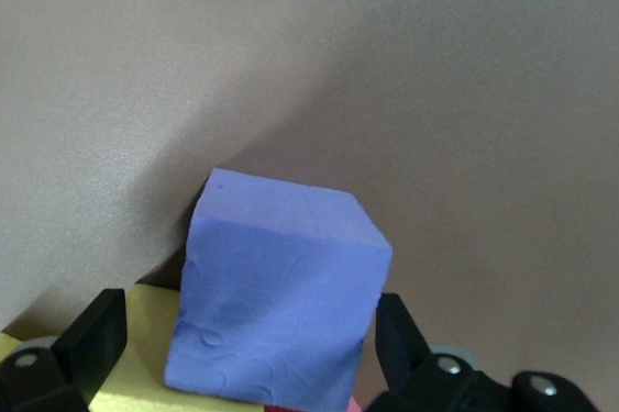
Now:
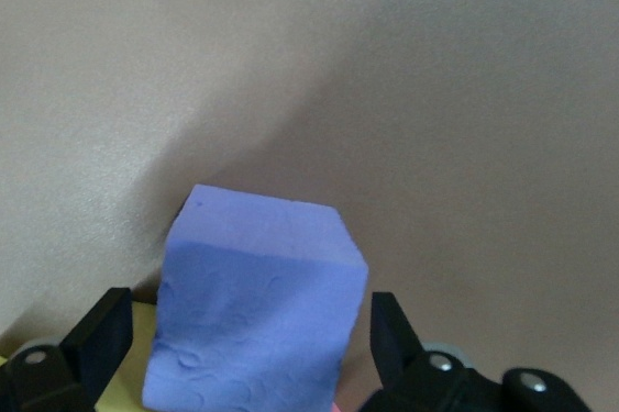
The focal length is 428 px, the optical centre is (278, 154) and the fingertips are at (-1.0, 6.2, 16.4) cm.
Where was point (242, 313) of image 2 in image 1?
[266, 292]
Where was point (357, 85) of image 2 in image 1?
[377, 70]
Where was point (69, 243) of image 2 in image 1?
[86, 226]
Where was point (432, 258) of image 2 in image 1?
[448, 246]
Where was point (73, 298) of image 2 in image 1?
[88, 281]
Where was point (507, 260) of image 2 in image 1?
[520, 250]
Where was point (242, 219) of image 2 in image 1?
[263, 201]
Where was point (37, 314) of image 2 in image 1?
[53, 297]
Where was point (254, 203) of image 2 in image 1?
[273, 187]
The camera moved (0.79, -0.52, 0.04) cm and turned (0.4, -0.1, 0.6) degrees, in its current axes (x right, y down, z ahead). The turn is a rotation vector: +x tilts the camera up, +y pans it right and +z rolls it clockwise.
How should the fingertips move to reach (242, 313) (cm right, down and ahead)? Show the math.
In image 1: (266, 292)
Lens distortion: small
With the camera's turn undone = (266, 292) rotated by (-0.4, 0.1, -0.6) degrees = (268, 295)
Disparity in x = 268 - 242 = 26 px
Pixels from centre = 268 - 278 = -10 px
Depth = (focal length × move right - pixels from centre × move ahead) / disparity = (428 × 0.79 - (-10) × 0.04) / 26 = (338.12 - (-0.4)) / 26 = 338.52 / 26 = 13.0 cm
Right of the camera = (x - centre x) × depth / focal length = (242 - 278) × 13.0 / 428 = -1.1 cm
Down from the camera = (y - centre y) × depth / focal length = (313 - 154) × 13.0 / 428 = 4.8 cm
From the fingertips = (right, down, depth) - fingertips = (-1.1, 4.8, 13.0) - (-1.0, 6.2, 16.4) = (-0.1, -1.4, -3.4) cm
Between the fingers? maybe
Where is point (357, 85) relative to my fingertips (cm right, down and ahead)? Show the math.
In image 1: (377, 70)
Lens distortion: small
With the camera's turn undone = (377, 70) rotated by (-0.4, 0.1, -0.6) degrees = (377, 72)
Disparity in x = 377 - 357 = 20 px
Pixels from centre = 377 - 278 = 99 px
Depth = (focal length × move right - pixels from centre × move ahead) / disparity = (428 × 0.79 - 99 × 0.04) / 20 = (338.12 - 3.96) / 20 = 334.16 / 20 = 16.7 cm
Right of the camera = (x - centre x) × depth / focal length = (357 - 278) × 16.7 / 428 = 3.1 cm
Down from the camera = (y - centre y) × depth / focal length = (85 - 154) × 16.7 / 428 = -2.7 cm
From the fingertips = (right, down, depth) - fingertips = (3.1, -2.7, 16.7) - (-1.0, 6.2, 16.4) = (4.1, -8.9, 0.3) cm
Between the fingers? no
